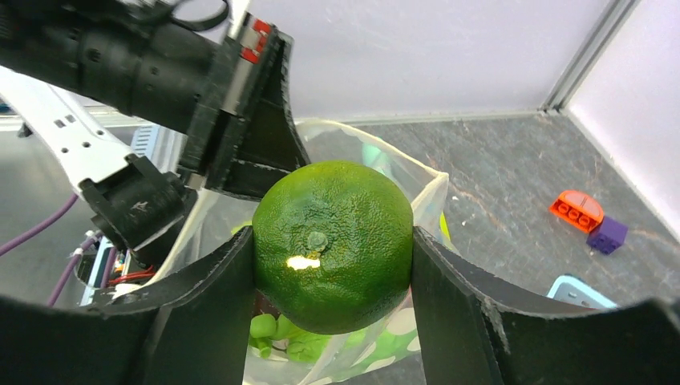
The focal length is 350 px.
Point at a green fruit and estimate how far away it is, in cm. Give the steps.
Location: (333, 214)
Endpoints: (332, 160), (332, 334)
Size in pixels = 334 − 160 = 174 px
Physical size ≈ 6.6 cm
Distance from the camera = focal length × physical size / size in pixels = 350 × 6.6 / 174 = 13.3 cm
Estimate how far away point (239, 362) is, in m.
0.112
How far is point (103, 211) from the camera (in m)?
0.322
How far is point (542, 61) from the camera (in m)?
0.680
